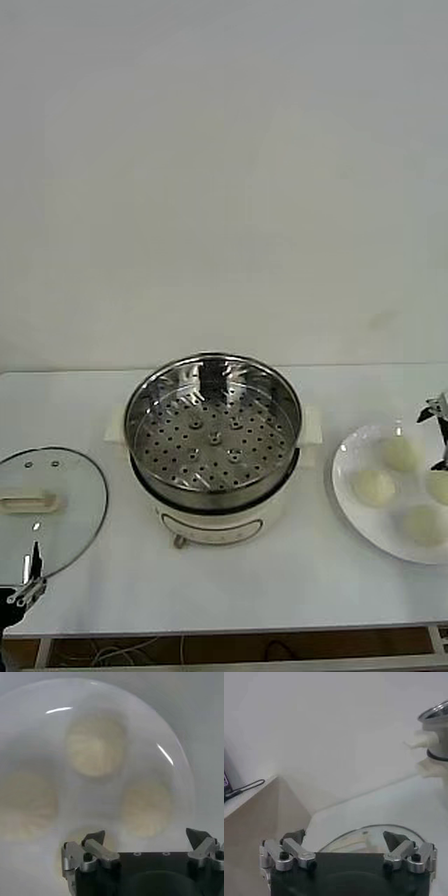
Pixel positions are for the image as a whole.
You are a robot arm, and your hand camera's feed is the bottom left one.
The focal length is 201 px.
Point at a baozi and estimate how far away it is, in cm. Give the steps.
Position in the image: (147, 808)
Edge pixels: (146, 780), (146, 837)
Apparent size = 837 - 780 = 57 px
Real size ≈ 8.6 cm
Distance from the camera = focal length × real size / apparent size = 201 × 8.6 / 57 = 30.3 cm
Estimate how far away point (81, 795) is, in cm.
27.2
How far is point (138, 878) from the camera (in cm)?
13.3
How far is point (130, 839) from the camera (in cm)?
29.5
